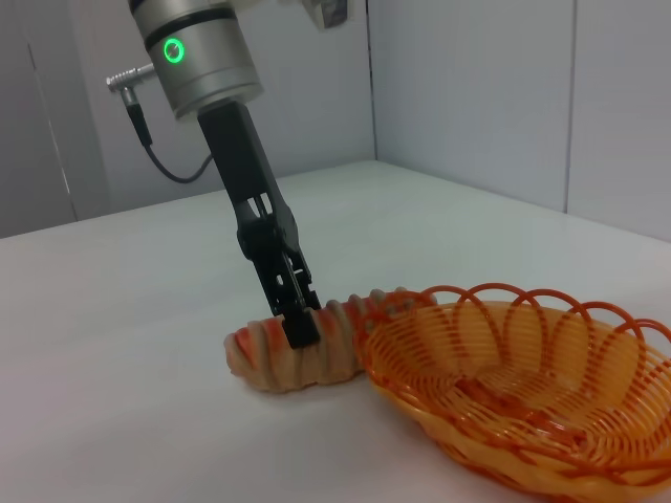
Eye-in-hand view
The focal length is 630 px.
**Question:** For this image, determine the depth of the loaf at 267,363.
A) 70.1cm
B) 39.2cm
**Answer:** B

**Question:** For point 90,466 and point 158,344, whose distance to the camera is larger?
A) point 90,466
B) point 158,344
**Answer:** B

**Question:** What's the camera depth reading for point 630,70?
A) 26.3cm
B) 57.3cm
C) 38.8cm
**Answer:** B

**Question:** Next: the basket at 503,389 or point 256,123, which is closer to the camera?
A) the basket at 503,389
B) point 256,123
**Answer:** A

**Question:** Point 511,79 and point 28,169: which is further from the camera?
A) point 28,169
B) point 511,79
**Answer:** A

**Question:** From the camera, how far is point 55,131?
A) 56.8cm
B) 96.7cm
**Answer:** B

